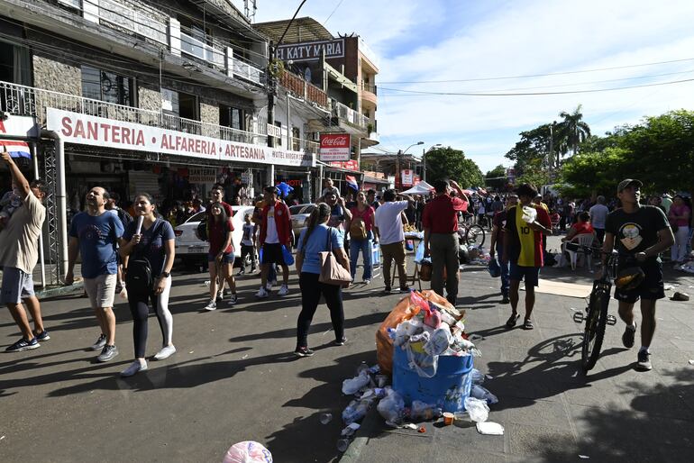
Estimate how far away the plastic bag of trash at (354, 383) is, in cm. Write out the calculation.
Edges: (341, 391), (370, 376)
True size ≈ 29.5 cm
Size in the image = √((370 − 341)² + (391 − 376)²) = 33 px
Focal length ≈ 450 px
Distance = focal length × true size ÷ size in the image = 450 × 29.5 ÷ 33 = 402.3 cm
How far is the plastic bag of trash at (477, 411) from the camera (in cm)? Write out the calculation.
Edges: (475, 398), (475, 422)
True size ≈ 19.0 cm
Size in the image = 422 − 398 = 24 px
Distance = focal length × true size ÷ size in the image = 450 × 19.0 ÷ 24 = 356.2 cm
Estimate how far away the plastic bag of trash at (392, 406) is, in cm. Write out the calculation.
Edges: (390, 388), (390, 425)
True size ≈ 28.1 cm
Size in the image = 425 − 388 = 37 px
Distance = focal length × true size ÷ size in the image = 450 × 28.1 ÷ 37 = 341.8 cm
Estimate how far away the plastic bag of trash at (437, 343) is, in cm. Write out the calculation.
Edges: (438, 327), (438, 355)
True size ≈ 20.6 cm
Size in the image = 355 − 327 = 28 px
Distance = focal length × true size ÷ size in the image = 450 × 20.6 ÷ 28 = 331.1 cm
